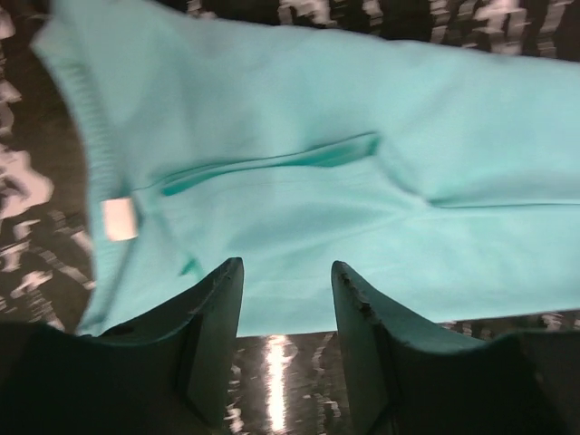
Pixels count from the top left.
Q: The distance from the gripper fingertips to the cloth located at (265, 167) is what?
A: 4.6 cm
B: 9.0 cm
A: B
